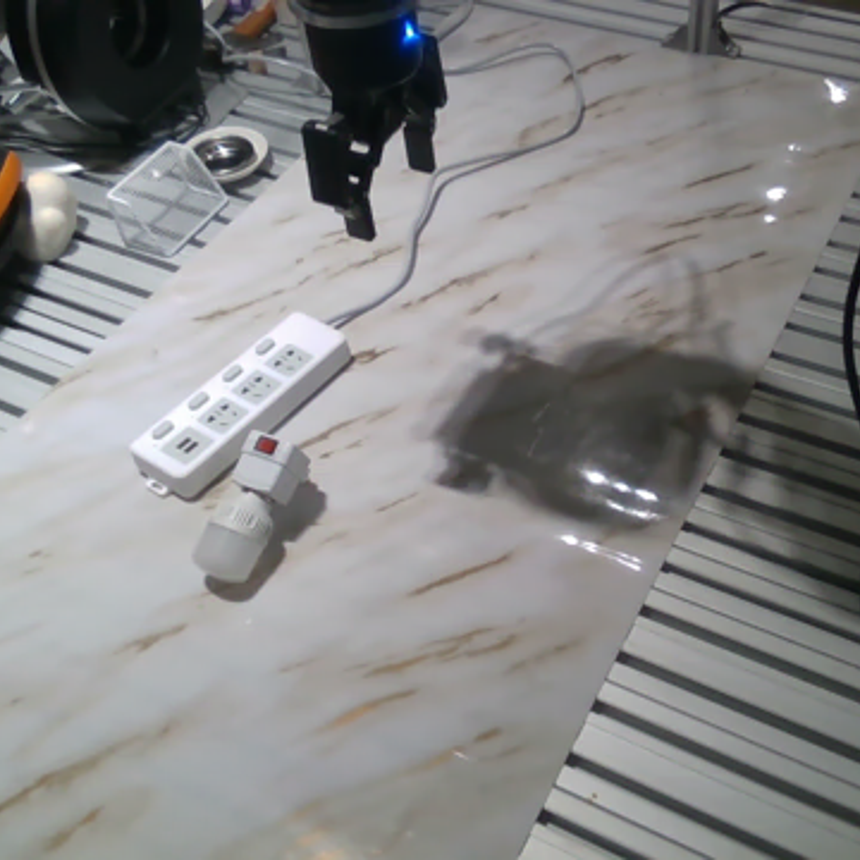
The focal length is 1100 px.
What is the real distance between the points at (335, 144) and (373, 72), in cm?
5.3
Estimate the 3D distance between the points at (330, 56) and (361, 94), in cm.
3.4
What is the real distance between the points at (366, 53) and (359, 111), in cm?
4.5
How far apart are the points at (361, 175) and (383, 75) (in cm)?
7.5
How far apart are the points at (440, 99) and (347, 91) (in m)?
0.119
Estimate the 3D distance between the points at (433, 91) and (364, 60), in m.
0.120
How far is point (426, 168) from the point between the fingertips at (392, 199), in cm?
4.3
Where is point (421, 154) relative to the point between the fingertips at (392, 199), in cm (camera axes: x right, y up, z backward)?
2.1, 3.8, -1.2
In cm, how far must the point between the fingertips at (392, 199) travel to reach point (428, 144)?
5.1
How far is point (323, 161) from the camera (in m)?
0.743
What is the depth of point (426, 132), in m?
0.839
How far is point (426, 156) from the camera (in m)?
0.855
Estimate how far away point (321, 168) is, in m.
0.747
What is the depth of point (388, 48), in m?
0.715
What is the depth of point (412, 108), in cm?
79.5
